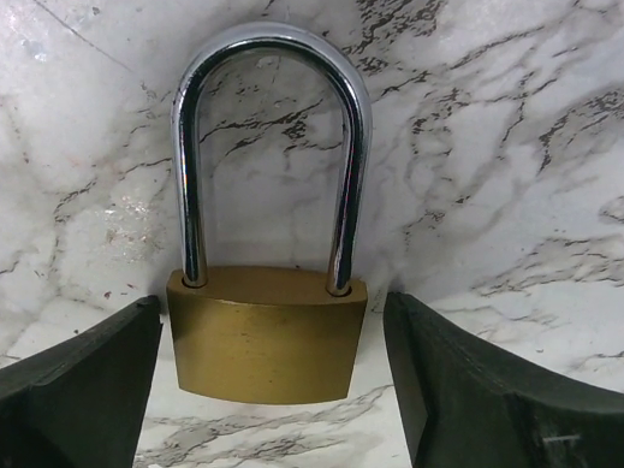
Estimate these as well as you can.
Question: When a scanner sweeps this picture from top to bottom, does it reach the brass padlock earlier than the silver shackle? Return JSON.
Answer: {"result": "no"}

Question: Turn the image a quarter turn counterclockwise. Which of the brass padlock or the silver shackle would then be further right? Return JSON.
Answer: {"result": "the brass padlock"}

